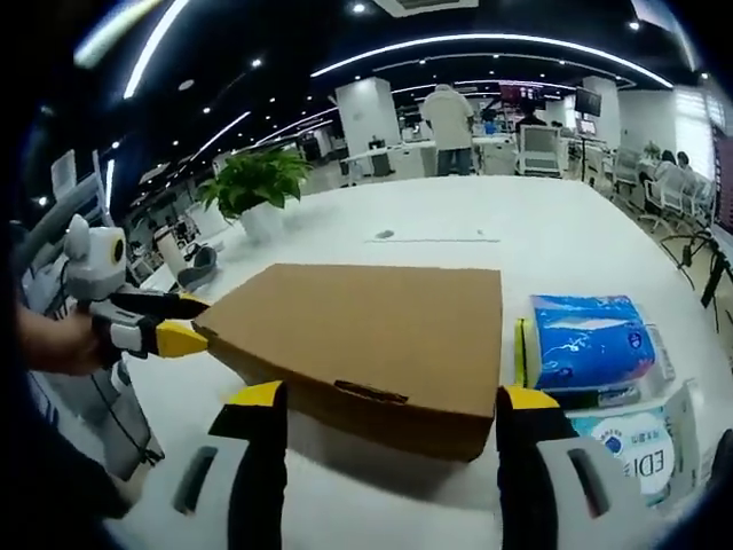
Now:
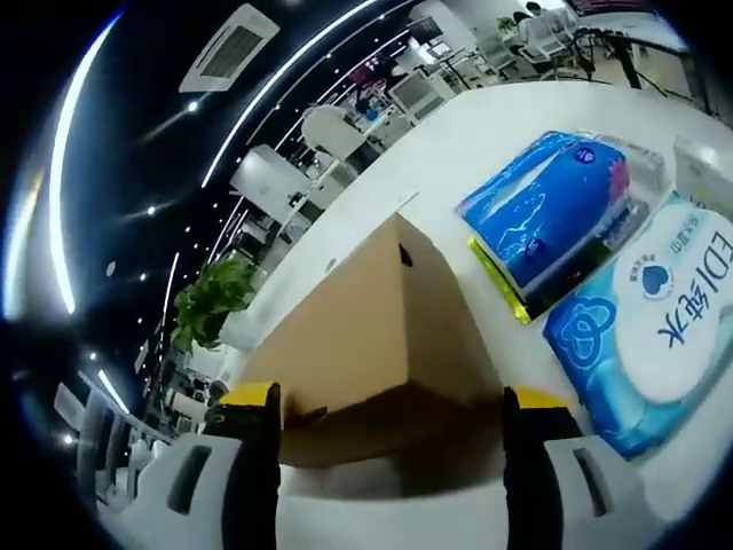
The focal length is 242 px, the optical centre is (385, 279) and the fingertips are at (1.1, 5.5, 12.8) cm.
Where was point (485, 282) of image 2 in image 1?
[511, 357]
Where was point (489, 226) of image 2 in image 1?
[548, 333]
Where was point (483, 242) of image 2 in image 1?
[537, 339]
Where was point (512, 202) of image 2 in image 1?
[573, 331]
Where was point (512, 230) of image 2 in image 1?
[559, 348]
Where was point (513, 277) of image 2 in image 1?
[539, 378]
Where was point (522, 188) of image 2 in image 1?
[585, 328]
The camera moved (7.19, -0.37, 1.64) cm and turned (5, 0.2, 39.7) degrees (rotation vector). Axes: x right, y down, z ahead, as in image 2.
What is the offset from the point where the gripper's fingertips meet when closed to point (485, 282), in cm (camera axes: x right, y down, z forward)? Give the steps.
In image 1: (511, 357)
Lens distortion: too large to triangulate
Estimated depth: about 20.6 cm
Right of the camera: about 9.0 cm
Down from the camera: about 0.3 cm
Offset = (right, down, depth) - fingertips = (9.0, 0.3, 20.6) - (1.1, 5.5, 12.8) = (7.9, -5.2, 7.8) cm
Between the fingers? no
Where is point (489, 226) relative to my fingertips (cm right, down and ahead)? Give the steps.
In image 1: (548, 333)
Lens distortion: too large to triangulate
Estimated depth: about 15.4 cm
Right of the camera: about 7.2 cm
Down from the camera: about -3.7 cm
Offset = (right, down, depth) - fingertips = (7.2, -3.7, 15.4) - (1.1, 5.5, 12.8) = (6.1, -9.2, 2.6) cm
Between the fingers? no
